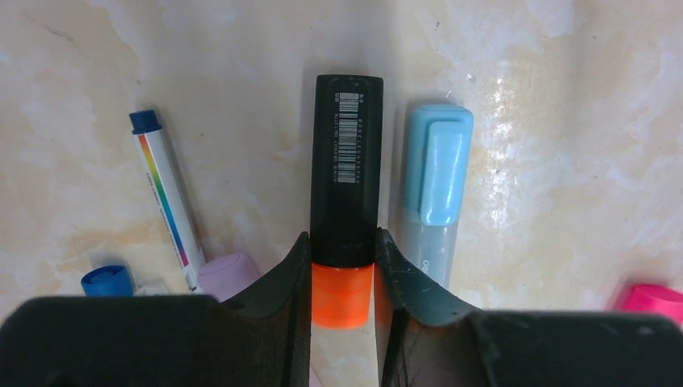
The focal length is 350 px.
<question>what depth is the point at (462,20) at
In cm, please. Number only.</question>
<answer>12.7</answer>
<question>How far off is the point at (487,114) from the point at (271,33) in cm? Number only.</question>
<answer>8.9</answer>
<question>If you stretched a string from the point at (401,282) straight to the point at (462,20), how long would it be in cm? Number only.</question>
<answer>9.8</answer>
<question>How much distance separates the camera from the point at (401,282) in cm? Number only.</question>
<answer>9.0</answer>
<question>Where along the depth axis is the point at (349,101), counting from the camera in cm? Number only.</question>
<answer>12.1</answer>
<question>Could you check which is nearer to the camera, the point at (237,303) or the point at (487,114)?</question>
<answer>point at (237,303)</answer>
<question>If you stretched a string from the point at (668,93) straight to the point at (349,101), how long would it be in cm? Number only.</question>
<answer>13.0</answer>
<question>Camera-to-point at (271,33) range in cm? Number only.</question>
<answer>12.6</answer>
